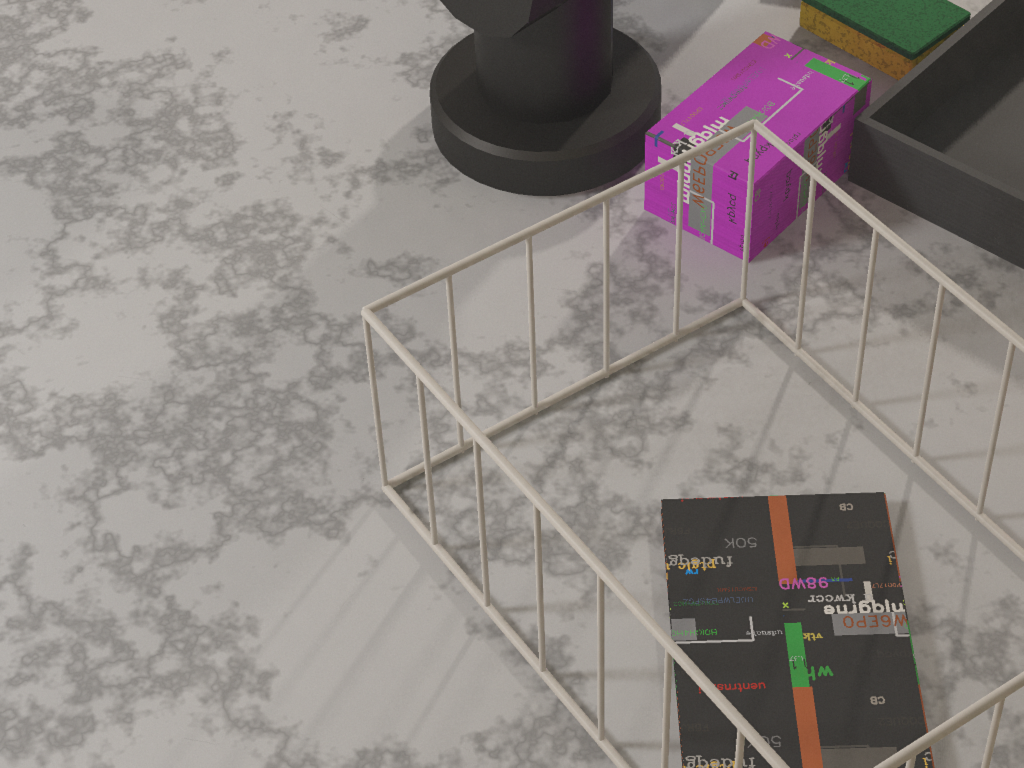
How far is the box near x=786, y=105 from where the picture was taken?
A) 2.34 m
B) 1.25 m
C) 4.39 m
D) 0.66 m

B) 1.25 m

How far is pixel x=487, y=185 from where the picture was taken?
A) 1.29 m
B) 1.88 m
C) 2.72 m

A) 1.29 m

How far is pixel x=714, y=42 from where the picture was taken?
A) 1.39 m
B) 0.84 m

A) 1.39 m

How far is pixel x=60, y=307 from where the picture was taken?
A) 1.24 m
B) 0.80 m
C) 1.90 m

A) 1.24 m

